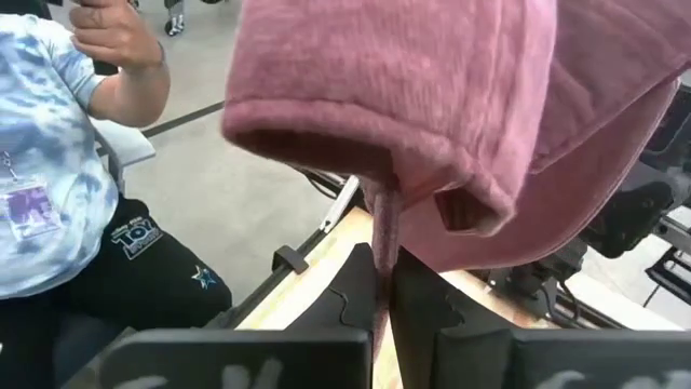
Question: The seated person seen at [65, 184] and the spot at [53, 343]: distance? Reply in plain English.
Answer: The seated person seen at [65, 184] and the spot at [53, 343] are 324 millimetres apart.

Question: Compute the depth difference, the spot at [192, 130] minus the seated person seen at [65, 184]. Reply in plain English.
Answer: The depth offset of the spot at [192, 130] relative to the seated person seen at [65, 184] is 1473 millimetres.

Question: Can you tell me which is farther away, the spot at [53, 343] or the spot at [260, 164]? Reply in plain English.
Answer: Of the spot at [53, 343] and the spot at [260, 164], the one farther from the camera is the spot at [260, 164].

Question: Is the spot at [161, 319] further back in the scene than the spot at [226, 37]? (Y/N)
Answer: N

